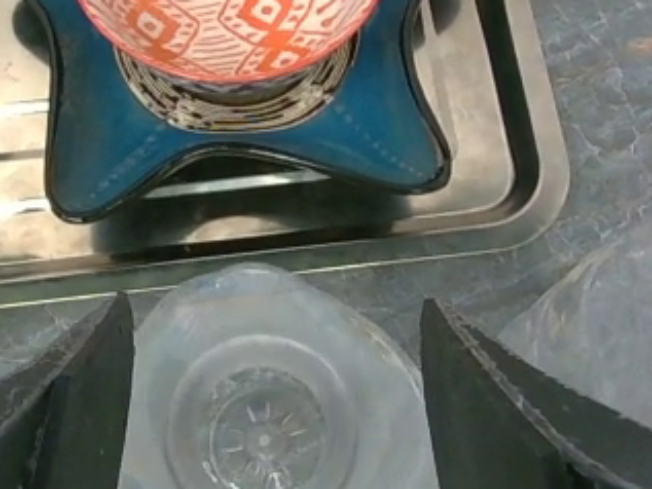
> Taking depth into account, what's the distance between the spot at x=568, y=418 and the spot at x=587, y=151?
27.1 centimeters
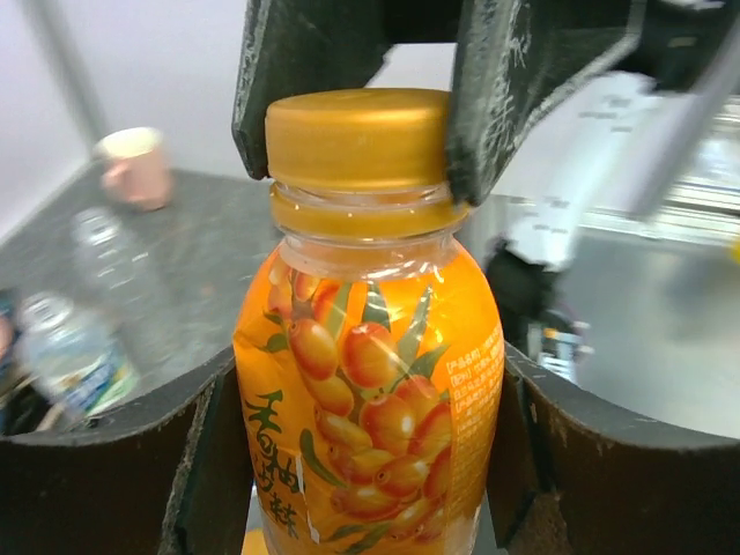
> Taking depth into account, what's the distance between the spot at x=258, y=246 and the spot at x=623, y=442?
70.0 centimeters
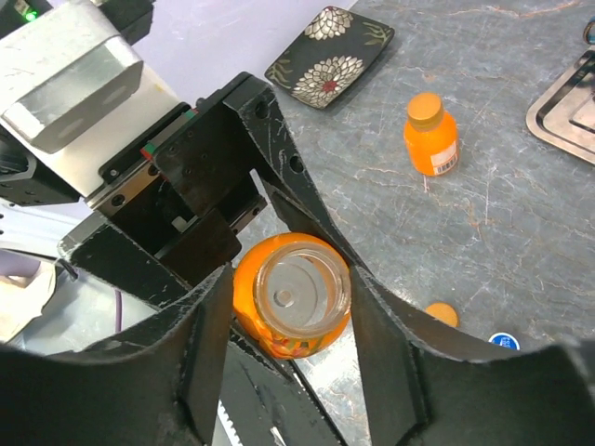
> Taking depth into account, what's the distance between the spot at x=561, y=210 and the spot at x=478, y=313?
15.5 centimeters
